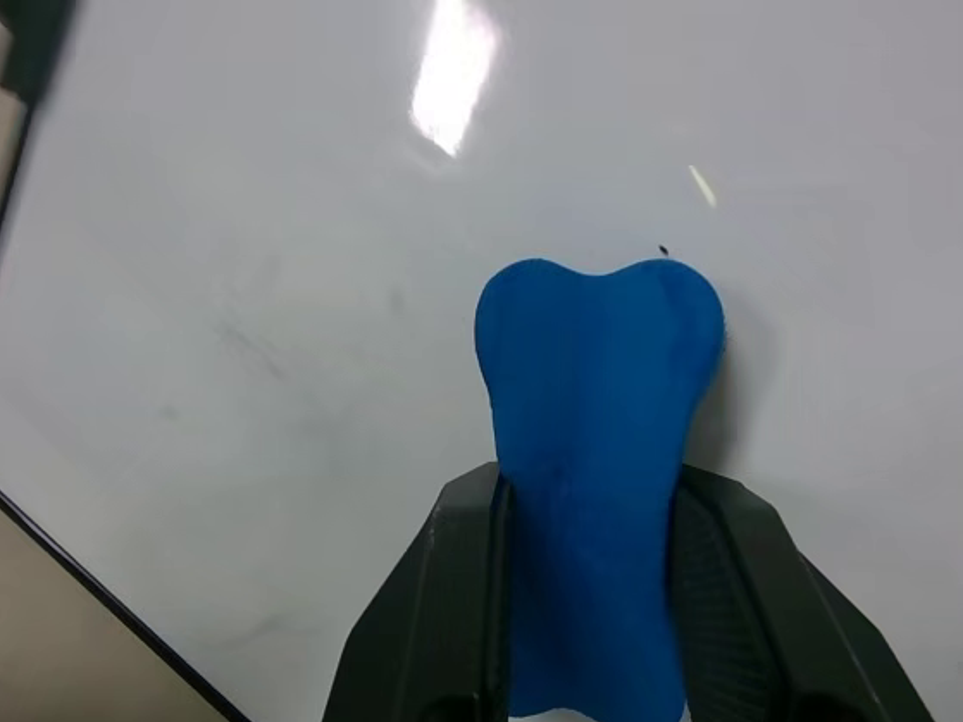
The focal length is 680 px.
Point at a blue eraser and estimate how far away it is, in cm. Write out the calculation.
Location: (598, 362)
Edge pixels: (600, 276), (600, 721)
Size in pixels = 721 - 276 = 445 px
Real size ≈ 5.9 cm
Depth = focal length * real size / size in pixels = 680 * 5.9 / 445 = 9.0 cm
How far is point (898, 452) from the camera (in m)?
0.093
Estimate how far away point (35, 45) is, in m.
0.124
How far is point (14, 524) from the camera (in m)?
0.157
